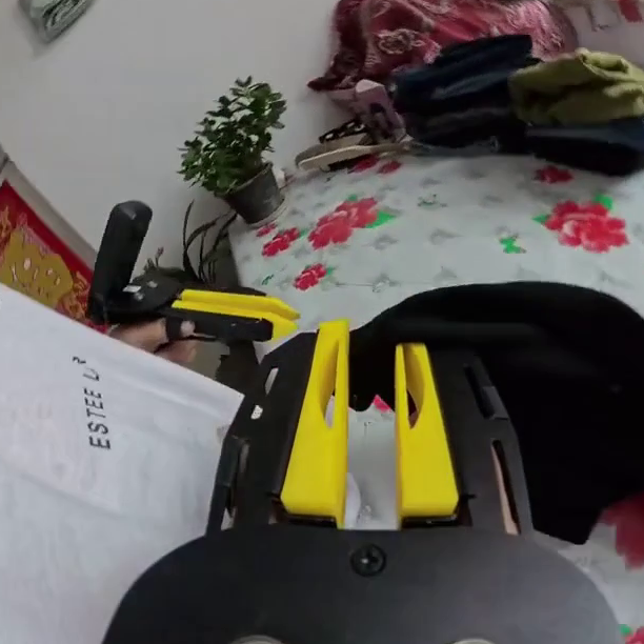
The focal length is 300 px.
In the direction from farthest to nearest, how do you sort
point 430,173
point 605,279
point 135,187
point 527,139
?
point 135,187 → point 430,173 → point 527,139 → point 605,279

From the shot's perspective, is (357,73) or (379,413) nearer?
(379,413)

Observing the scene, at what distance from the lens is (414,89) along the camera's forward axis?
2.223ft

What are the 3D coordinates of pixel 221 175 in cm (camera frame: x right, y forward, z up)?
(-35.6, 93.6, 50.3)

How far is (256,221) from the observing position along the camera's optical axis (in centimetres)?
111.8

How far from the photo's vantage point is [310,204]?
1.021m

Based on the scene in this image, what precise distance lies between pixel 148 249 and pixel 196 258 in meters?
0.236

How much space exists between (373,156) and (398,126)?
19.5 centimetres

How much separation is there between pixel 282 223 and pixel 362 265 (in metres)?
0.530

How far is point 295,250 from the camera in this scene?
2.787 ft

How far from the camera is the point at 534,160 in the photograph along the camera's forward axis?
22.02 inches

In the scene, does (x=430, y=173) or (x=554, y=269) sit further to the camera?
(x=430, y=173)

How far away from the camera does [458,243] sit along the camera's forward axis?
0.525 meters

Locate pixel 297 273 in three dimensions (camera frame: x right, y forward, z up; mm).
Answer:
(-65, 764, 127)

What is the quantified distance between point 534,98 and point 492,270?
18.92 inches

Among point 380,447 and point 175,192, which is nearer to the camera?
point 380,447

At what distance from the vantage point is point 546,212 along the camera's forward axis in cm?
44.9

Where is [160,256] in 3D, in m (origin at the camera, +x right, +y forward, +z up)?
(-0.762, 1.279, 0.308)

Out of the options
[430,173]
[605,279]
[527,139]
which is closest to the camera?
[605,279]

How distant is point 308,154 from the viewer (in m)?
1.170

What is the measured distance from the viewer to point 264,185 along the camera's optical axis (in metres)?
1.026

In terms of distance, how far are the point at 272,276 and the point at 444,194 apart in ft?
1.653

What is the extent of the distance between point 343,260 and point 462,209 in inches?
11.68
